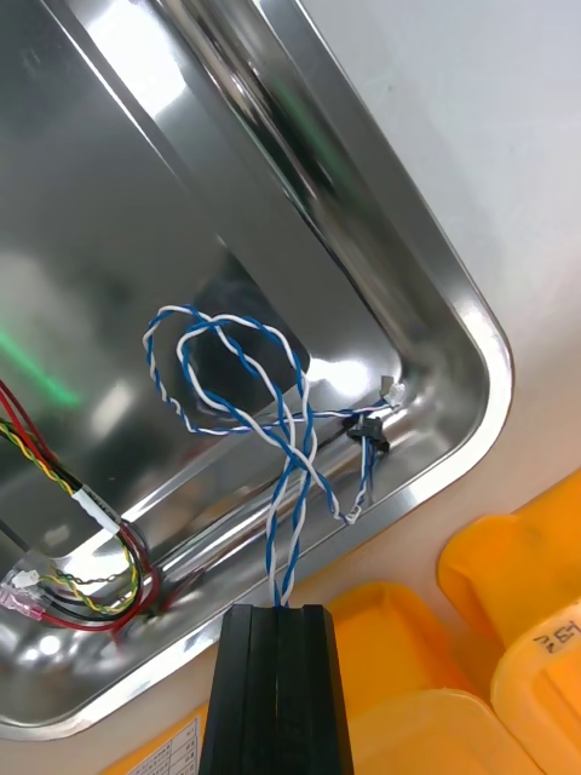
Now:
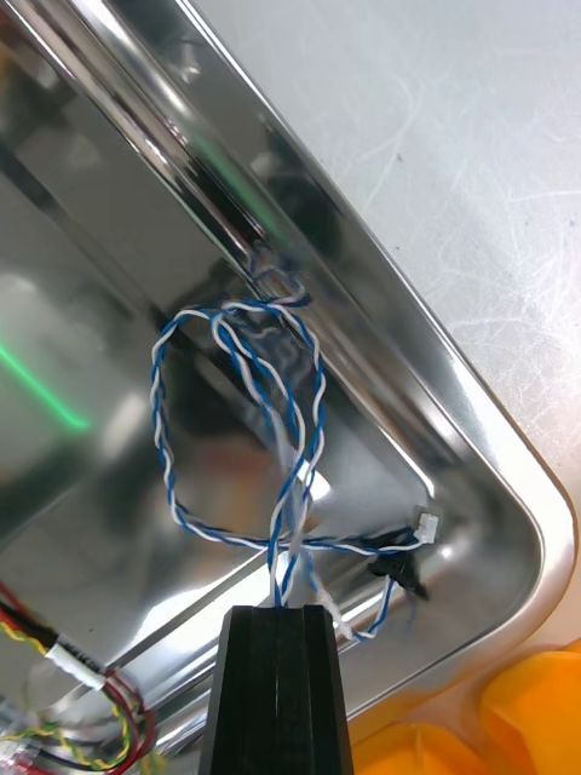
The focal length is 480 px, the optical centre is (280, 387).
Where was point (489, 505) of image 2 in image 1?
[448, 360]
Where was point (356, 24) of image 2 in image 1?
out of view
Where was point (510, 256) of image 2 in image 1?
[467, 170]
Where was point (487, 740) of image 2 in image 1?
[443, 603]
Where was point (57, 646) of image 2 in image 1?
[82, 491]
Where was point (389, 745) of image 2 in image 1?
[361, 602]
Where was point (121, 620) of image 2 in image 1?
[139, 471]
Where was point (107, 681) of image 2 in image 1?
[121, 530]
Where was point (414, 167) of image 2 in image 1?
[399, 96]
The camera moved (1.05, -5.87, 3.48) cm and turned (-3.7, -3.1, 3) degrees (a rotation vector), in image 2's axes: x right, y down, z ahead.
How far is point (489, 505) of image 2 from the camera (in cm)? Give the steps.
Match in image 1: (448, 360)
Lens distortion: small
Corrected for the turn = (448, 360) rotated by (3.7, 3.1, -3) degrees = (476, 318)
Parallax in y = 318 - 505 = -187 px
Pixels from centre = 318 - 387 = -69 px
Depth = (focal length * move down - pixels from centre * move ahead) / parallax = (480 * (-5.87) - (-69) * 3.48) / (-187) = (-2817.6 - (-240.12)) / (-187) = -2577.48 / (-187) = 13.8 cm
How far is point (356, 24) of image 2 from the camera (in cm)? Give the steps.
Match in image 1: out of view, so can't triangulate
Depth ≈ 11.2 cm
